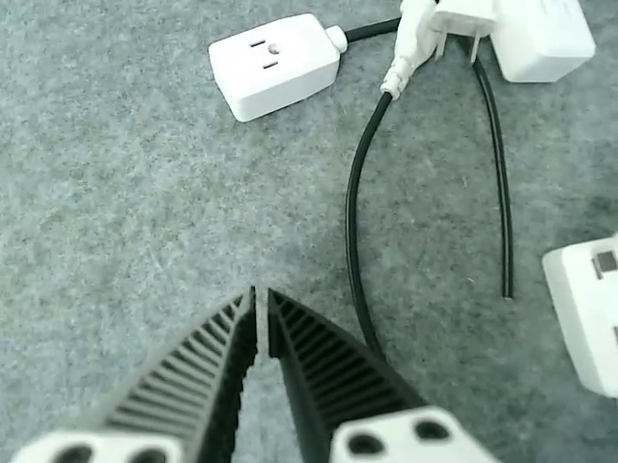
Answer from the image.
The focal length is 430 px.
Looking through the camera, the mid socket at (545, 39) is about 16.3 centimetres away.
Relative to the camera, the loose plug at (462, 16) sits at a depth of 17.1 centimetres.
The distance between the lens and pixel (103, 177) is 20.2 centimetres.
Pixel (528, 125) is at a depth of 17.5 centimetres.
